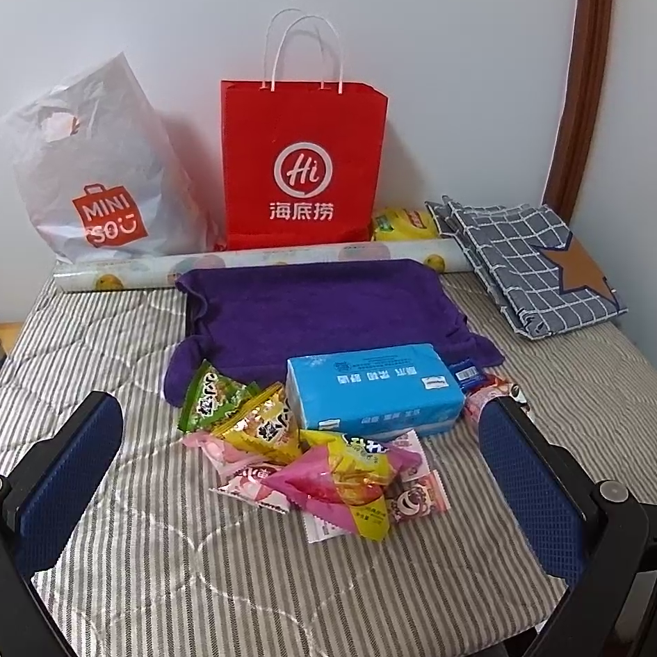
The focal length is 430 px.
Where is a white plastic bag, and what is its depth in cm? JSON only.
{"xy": [105, 189], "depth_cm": 52.1}
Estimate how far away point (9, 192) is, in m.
0.632
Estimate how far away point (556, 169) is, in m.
0.778
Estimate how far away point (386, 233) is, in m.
0.693
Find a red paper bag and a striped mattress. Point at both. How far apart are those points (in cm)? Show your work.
Red paper bag: pixel (302, 145), depth: about 58.6 cm
Striped mattress: pixel (186, 594), depth: about 24.7 cm
Difference in the image plane: about 42.9 cm
Depth difference = 58.6 - 24.7 = 33.9 cm
Total distance = sqrt(difference in the image plane^2 + depth difference^2) = sqrt(42.9^2 + 33.9^2) = 54.7 cm
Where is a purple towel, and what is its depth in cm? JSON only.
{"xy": [252, 318], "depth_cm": 54.4}
